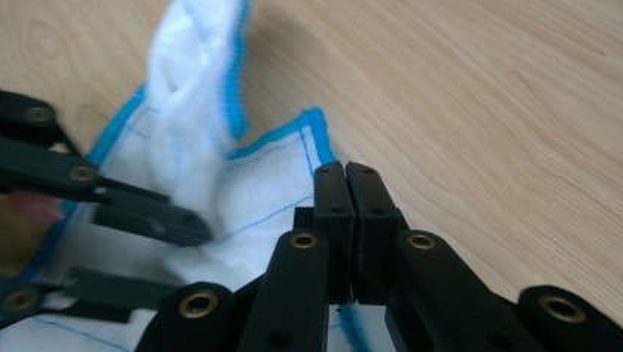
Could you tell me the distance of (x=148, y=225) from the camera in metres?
0.10

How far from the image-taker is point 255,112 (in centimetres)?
18.5

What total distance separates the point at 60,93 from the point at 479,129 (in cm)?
24.7

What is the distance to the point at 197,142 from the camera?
6.16 inches

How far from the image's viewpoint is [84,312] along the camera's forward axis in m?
0.10

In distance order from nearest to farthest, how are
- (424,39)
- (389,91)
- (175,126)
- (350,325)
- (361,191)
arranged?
(361,191) → (350,325) → (175,126) → (389,91) → (424,39)

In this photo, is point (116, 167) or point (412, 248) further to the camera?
point (116, 167)

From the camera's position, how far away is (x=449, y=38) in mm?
215

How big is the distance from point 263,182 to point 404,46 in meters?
0.13

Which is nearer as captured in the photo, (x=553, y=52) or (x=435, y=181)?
(x=435, y=181)

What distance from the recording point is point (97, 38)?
0.22 m

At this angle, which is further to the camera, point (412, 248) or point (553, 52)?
point (553, 52)

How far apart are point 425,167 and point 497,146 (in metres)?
0.04

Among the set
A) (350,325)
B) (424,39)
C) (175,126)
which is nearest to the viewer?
(350,325)

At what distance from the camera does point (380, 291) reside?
0.262 feet

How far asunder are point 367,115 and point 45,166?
145 mm

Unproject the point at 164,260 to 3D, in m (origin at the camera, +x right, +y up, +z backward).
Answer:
(-0.061, -0.035, -0.134)

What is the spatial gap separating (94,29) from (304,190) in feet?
0.64

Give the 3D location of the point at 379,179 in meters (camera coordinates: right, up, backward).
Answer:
(0.020, -0.001, -0.096)

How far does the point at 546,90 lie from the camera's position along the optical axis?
192 millimetres

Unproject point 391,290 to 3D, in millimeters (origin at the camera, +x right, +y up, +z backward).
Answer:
(19, -27, -77)

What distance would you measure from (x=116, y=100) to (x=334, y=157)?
0.440ft

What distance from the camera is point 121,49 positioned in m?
0.21
